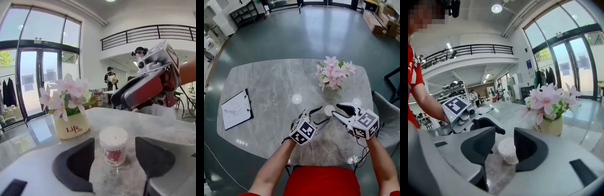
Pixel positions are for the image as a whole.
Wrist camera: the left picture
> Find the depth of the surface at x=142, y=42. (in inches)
Approximately 79.0 in.
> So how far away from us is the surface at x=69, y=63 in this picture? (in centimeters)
266.3 cm, roughly.
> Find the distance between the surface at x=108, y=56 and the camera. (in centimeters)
The surface at x=108, y=56 sits about 313.6 cm away.
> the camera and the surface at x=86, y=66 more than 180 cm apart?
Yes
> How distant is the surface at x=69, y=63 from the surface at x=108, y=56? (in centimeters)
180.5 cm or so.
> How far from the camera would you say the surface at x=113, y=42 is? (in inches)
About 114.6 in.
